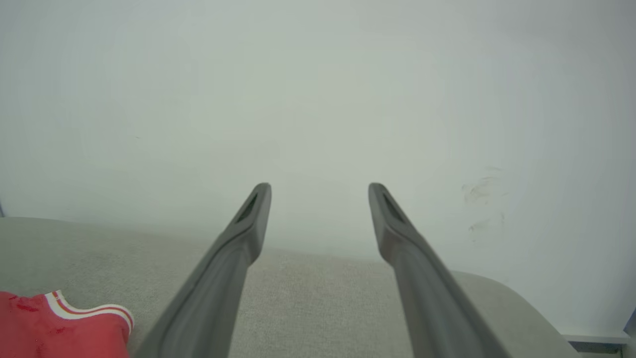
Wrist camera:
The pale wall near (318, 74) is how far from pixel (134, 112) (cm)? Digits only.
46.1
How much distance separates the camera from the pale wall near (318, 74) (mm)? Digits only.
528
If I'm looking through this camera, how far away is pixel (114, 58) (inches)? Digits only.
21.9
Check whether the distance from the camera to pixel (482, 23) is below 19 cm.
No.
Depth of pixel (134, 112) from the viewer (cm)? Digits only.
58.4
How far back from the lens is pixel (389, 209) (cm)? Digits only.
8.9
